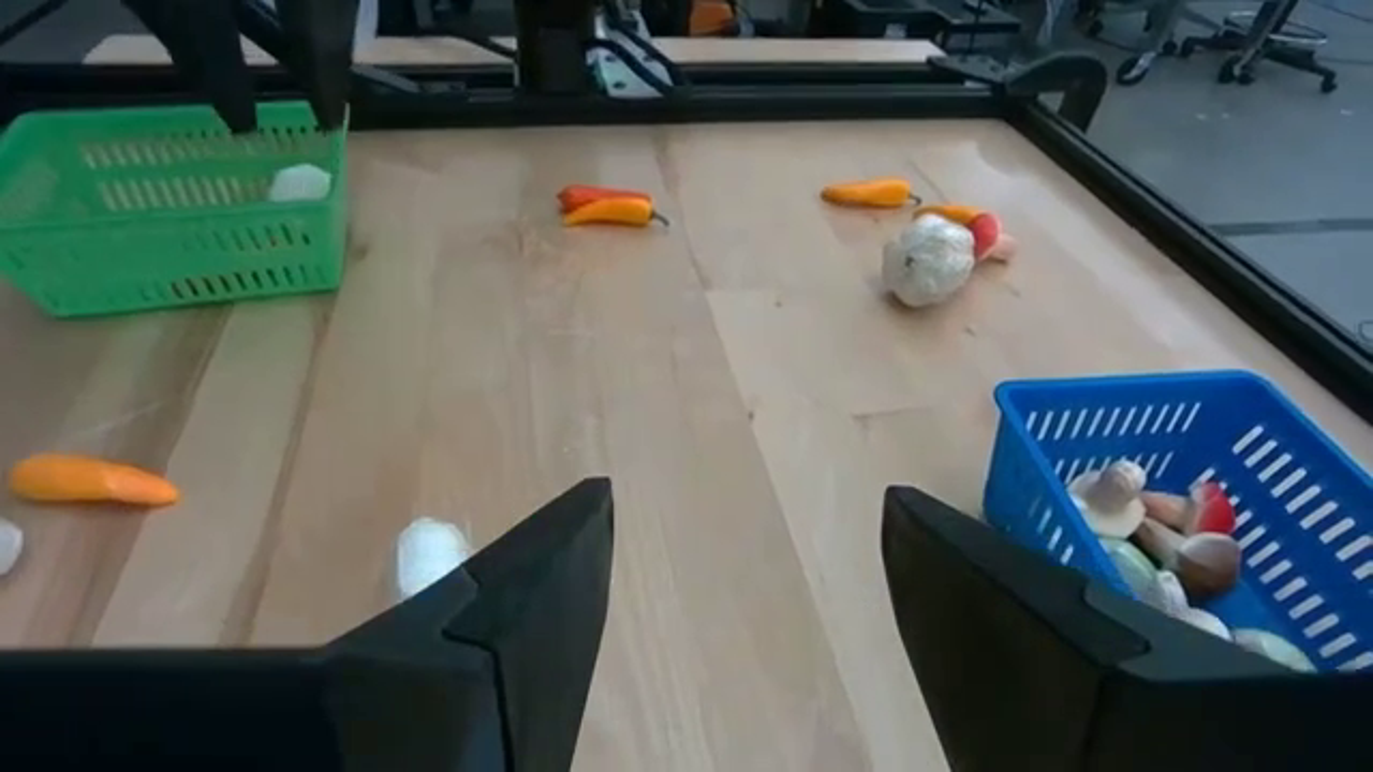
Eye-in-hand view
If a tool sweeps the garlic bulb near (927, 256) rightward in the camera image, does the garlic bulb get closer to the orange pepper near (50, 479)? No.
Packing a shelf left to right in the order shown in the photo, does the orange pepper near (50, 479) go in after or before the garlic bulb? Before.
